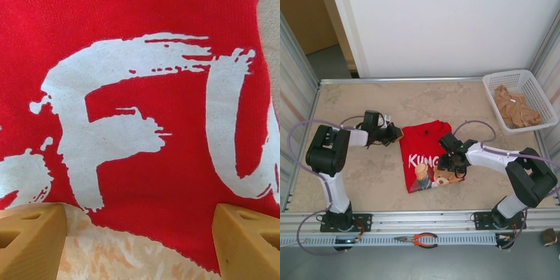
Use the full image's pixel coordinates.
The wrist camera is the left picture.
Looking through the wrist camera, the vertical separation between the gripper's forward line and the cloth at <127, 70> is five centimetres up.
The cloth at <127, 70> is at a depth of eight centimetres.
